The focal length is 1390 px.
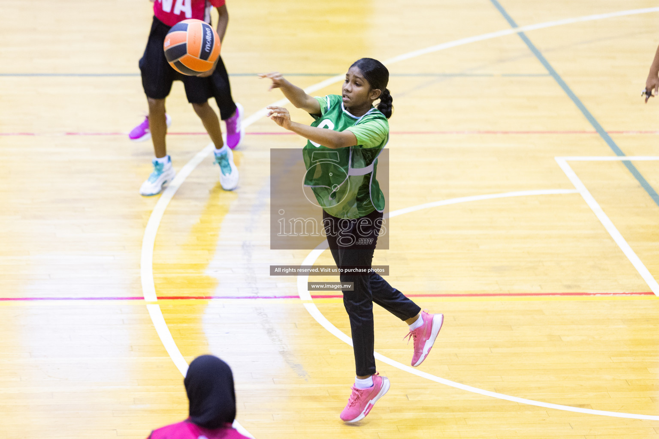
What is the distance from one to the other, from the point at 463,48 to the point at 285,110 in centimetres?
1167

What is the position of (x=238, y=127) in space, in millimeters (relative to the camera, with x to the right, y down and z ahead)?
(-850, -862, 13047)

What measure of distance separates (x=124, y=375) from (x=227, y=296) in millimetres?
1547

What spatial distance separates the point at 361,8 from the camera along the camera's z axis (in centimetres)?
1997

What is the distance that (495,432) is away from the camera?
753 centimetres

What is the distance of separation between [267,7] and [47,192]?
8.86 meters

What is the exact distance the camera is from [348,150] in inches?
267

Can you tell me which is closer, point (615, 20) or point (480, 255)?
point (480, 255)

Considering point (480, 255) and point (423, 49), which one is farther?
point (423, 49)

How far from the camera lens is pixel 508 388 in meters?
8.12

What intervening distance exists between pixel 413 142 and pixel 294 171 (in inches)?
55.3

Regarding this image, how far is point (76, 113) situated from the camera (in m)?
13.9

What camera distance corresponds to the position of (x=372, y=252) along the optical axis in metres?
7.15

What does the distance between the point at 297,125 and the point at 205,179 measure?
6260mm

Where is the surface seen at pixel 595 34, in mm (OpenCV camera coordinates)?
(3487, -2429, 18281)

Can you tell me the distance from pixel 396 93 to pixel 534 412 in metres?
7.84

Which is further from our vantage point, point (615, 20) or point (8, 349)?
point (615, 20)

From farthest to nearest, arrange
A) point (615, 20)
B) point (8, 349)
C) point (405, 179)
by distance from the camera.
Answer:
point (615, 20) → point (405, 179) → point (8, 349)

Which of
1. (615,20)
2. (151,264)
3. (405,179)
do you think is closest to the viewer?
(151,264)

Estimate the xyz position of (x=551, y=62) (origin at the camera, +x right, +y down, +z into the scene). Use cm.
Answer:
(266, -188, 1667)

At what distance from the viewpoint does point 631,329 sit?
9078 mm

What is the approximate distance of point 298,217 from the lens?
11.3m

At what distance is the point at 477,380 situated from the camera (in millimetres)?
8242
